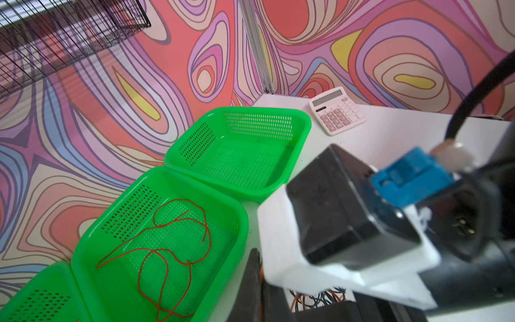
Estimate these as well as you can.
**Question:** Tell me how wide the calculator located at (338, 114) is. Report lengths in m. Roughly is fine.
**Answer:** 0.12 metres

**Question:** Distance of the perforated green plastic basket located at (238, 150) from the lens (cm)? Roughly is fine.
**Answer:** 59 centimetres

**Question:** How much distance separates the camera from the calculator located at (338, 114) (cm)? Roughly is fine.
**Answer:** 54 centimetres

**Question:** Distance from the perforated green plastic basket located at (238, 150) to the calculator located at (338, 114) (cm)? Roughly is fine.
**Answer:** 32 centimetres

